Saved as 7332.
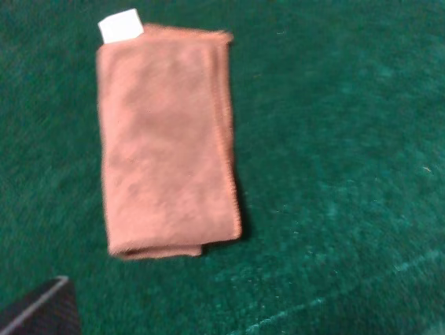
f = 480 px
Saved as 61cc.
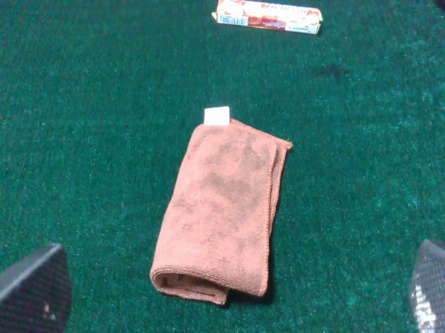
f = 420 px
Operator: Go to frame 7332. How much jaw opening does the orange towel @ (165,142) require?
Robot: 10 cm
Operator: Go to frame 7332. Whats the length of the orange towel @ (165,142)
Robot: 18 cm
